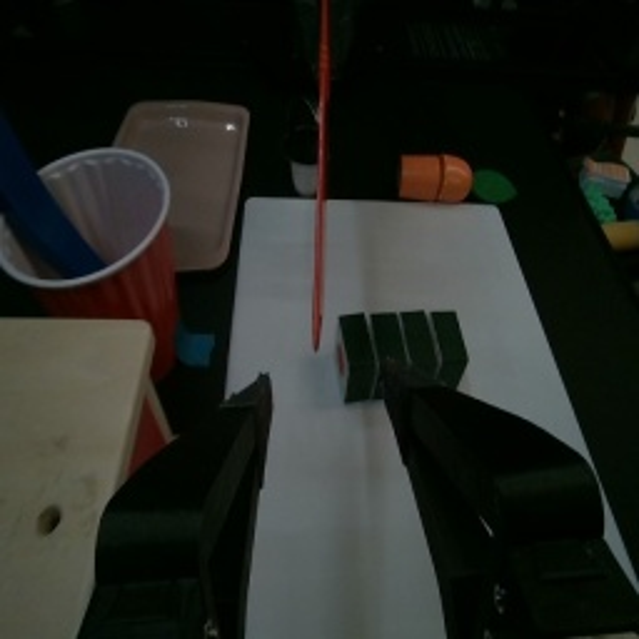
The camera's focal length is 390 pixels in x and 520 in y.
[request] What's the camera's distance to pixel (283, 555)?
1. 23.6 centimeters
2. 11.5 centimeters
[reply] 1
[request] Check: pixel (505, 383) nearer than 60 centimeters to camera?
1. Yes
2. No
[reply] 1
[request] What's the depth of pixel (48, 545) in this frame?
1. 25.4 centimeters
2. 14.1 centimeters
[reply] 2
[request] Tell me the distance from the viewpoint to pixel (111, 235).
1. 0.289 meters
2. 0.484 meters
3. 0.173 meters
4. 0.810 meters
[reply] 1
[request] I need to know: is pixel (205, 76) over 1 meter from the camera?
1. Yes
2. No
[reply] 2
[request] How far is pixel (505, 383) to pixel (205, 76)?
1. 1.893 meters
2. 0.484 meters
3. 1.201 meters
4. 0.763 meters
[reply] 2
